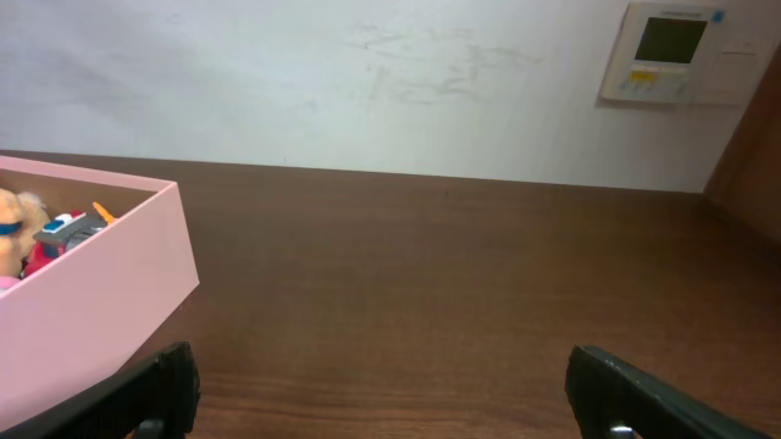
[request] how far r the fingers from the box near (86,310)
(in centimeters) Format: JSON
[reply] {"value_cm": 24.0}
